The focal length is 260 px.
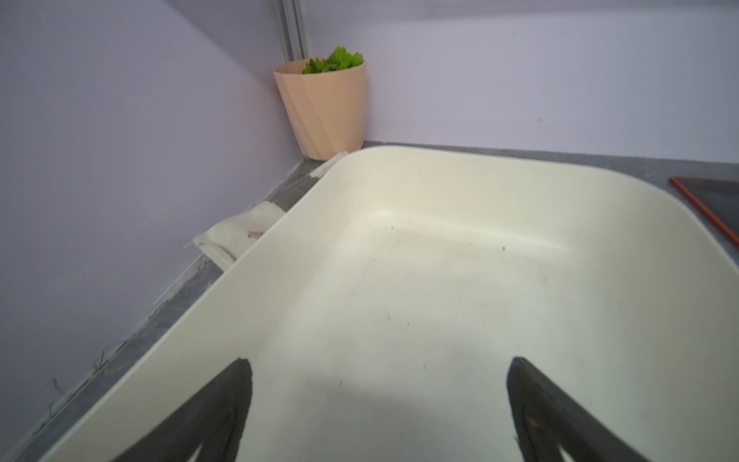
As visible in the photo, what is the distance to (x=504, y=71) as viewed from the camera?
38.3 centimetres

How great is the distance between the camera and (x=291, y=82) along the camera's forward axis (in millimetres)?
339

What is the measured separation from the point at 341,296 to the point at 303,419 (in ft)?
0.283

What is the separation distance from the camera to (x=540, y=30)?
1.145 feet

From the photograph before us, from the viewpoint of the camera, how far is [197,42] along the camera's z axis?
29.5 centimetres

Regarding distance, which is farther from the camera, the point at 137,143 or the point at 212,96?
the point at 212,96

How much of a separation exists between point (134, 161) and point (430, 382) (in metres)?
0.322

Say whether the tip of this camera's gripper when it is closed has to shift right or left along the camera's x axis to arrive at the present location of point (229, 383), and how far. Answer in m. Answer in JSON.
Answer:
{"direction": "left", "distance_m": 0.046}

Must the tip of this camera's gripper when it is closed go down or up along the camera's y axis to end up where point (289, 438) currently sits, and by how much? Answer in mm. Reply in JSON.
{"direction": "down", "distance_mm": 65}

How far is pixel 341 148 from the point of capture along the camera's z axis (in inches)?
16.03

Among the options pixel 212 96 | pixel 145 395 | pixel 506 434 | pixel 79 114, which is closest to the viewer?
pixel 145 395

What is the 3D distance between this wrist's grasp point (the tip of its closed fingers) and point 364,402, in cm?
8.5

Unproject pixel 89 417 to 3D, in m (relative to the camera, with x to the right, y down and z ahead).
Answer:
(-0.107, 0.067, 0.097)

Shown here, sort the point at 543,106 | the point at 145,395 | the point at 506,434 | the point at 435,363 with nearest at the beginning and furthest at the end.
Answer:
the point at 145,395
the point at 506,434
the point at 435,363
the point at 543,106

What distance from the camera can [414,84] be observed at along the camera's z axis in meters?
0.424

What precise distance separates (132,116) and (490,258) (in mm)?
363

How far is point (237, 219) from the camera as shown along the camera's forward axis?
0.980 ft

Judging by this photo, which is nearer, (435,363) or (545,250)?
(435,363)

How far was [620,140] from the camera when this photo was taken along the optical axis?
0.385 metres

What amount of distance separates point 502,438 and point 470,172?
0.188 m

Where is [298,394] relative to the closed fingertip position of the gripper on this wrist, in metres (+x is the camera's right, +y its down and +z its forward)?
(-0.048, 0.051, 0.073)

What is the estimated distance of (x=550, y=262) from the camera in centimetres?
23.7

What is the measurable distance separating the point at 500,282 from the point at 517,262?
0.031 metres

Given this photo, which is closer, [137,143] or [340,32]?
[137,143]

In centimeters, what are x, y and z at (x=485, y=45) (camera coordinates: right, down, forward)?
(16.3, -24.6, 37.3)

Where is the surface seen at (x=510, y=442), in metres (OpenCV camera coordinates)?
(0.076, 0.111, 0.143)

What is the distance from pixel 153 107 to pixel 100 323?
20.1 centimetres
